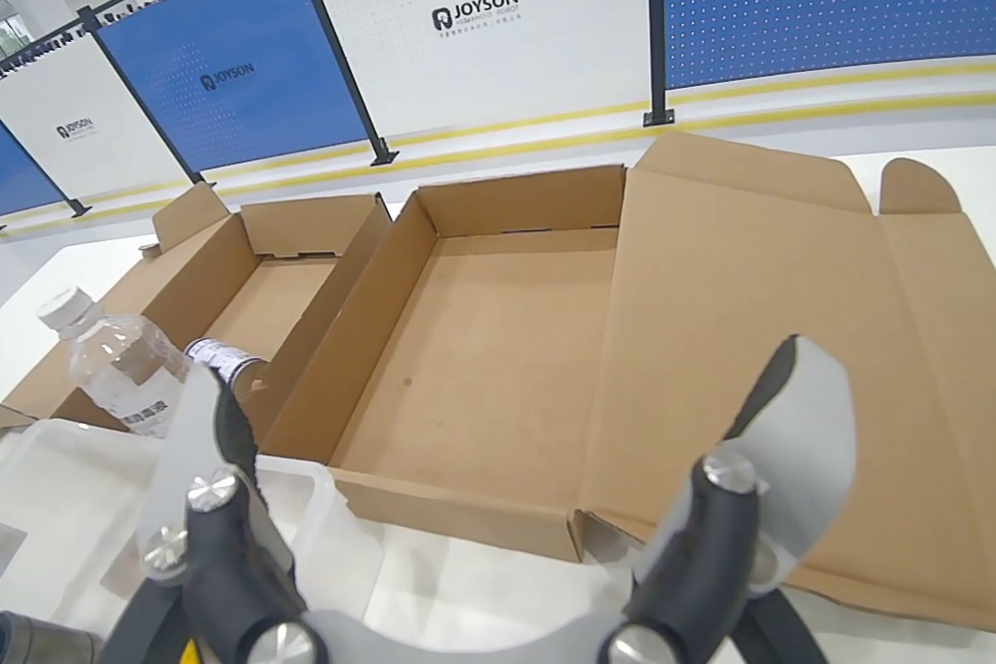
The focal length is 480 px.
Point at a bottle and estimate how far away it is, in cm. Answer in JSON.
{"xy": [126, 363], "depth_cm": 30.7}
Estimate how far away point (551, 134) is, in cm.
233.8
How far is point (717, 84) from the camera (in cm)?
205.4
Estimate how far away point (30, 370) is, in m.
0.599
